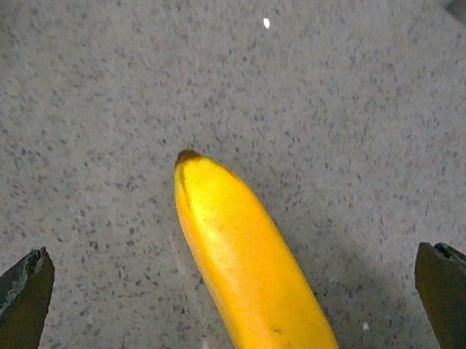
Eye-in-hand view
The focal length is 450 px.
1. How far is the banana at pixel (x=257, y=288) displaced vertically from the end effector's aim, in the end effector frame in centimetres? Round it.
5cm down
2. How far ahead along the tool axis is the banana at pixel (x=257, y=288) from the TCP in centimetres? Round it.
4cm
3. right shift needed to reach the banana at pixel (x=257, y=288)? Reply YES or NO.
YES
